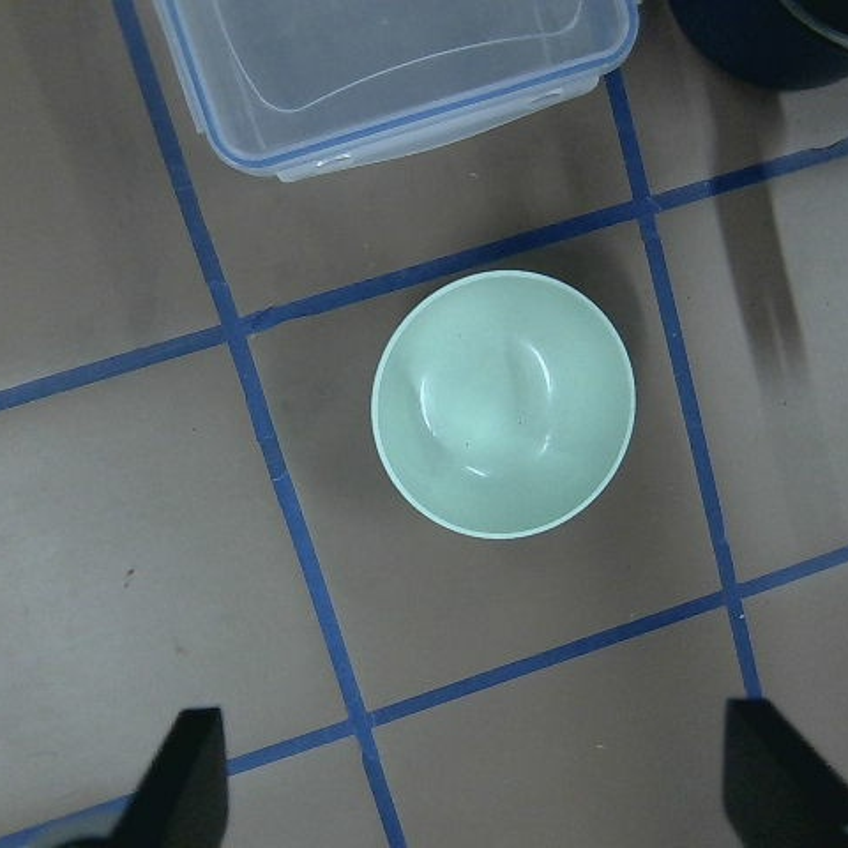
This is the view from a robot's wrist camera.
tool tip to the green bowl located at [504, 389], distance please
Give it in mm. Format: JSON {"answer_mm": 310}
